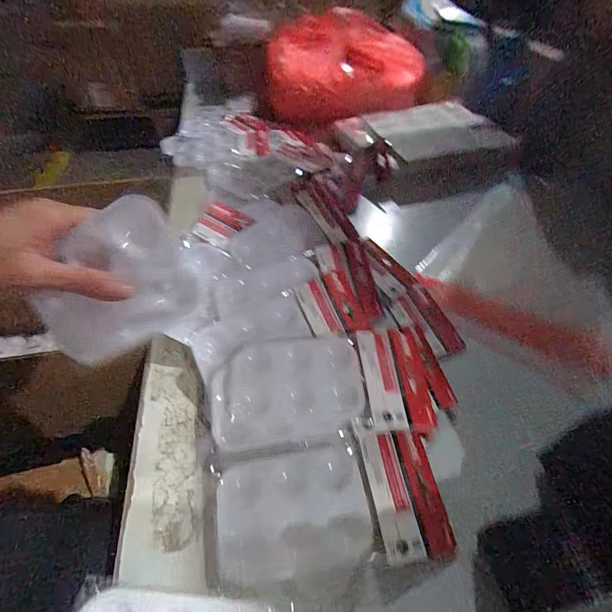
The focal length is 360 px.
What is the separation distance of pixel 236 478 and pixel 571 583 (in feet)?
0.837

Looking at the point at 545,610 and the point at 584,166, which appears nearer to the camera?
the point at 545,610

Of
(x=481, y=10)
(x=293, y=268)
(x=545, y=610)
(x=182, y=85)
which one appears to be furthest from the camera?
(x=481, y=10)

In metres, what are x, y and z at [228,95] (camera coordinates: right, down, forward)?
(-0.185, -0.503, 0.855)

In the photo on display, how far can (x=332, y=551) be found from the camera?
28.5cm

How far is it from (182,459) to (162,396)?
0.252 feet

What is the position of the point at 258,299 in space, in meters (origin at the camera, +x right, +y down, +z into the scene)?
(-0.054, -0.008, 0.411)

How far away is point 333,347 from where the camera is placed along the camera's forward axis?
0.369m

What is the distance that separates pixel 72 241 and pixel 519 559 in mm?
390

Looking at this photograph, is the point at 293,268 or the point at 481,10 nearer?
the point at 293,268

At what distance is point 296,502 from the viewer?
0.305 m

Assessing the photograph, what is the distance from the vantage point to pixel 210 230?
461 millimetres

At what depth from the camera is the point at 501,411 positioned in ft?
1.212

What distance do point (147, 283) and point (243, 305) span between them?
16.9 cm

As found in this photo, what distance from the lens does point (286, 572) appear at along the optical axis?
0.899 feet

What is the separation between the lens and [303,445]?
1.073 ft

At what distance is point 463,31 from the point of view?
76.8cm

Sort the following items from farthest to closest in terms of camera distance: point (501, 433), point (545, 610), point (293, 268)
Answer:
point (293, 268)
point (501, 433)
point (545, 610)

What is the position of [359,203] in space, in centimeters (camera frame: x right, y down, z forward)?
(9.3, -17.8, 62.2)

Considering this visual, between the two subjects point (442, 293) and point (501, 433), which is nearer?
point (501, 433)

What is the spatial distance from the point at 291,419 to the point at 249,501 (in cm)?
7.5

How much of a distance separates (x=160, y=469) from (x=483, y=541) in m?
0.293

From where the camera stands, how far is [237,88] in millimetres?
862
